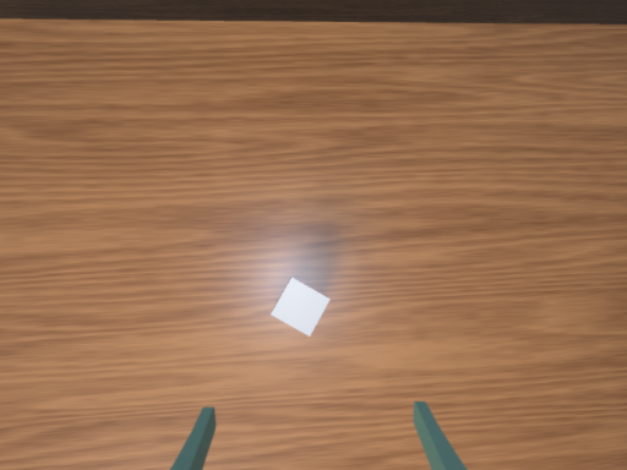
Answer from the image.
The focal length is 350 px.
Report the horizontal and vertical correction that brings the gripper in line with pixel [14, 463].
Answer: Left 240 mm; down 149 mm.
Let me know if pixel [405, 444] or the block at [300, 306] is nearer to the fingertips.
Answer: The block at [300, 306].
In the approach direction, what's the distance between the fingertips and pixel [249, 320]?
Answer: Around 171 mm.
